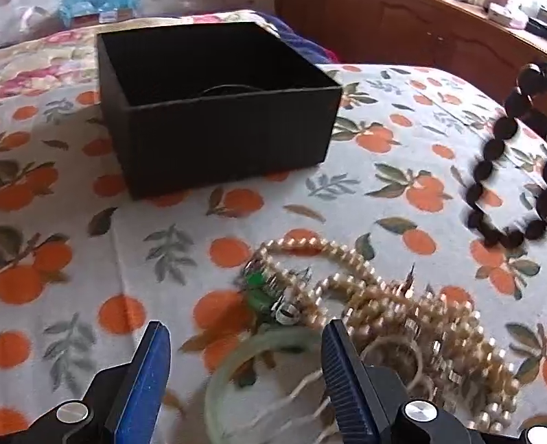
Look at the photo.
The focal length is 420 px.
From where this photo was taken, how far away is the point at [340, 312]?
1. 19.1 cm
2. 31.0 cm
Answer: 1. 19.1 cm
distance from the point at [321, 314] to the point at [340, 312], in cm?
Answer: 1.2 cm
Depth reading at the point at [418, 62]?
1. 149.8 cm
2. 106.0 cm
3. 211.7 cm
Answer: 1. 149.8 cm
